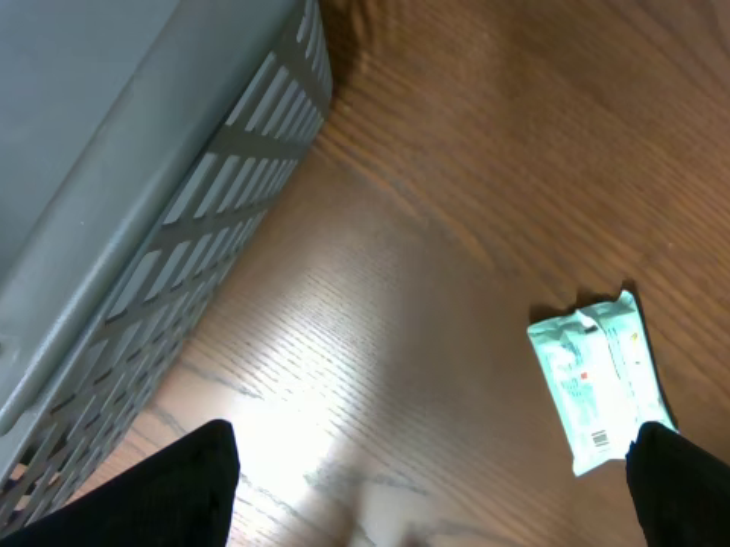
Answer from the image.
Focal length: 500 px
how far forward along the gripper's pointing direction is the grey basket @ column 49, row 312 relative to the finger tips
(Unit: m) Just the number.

0.025

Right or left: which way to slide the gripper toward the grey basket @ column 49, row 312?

left

